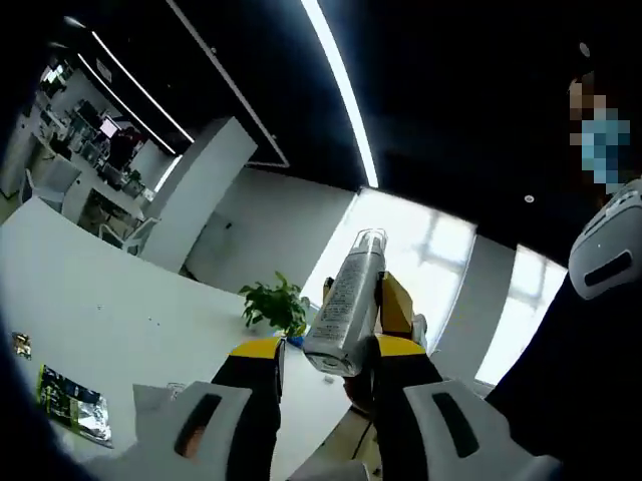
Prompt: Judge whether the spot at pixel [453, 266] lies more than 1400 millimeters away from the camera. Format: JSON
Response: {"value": true}

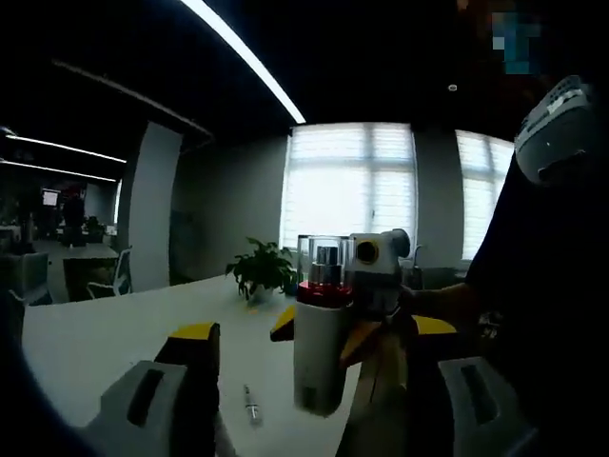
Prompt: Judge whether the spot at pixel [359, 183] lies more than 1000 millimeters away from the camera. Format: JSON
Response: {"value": true}

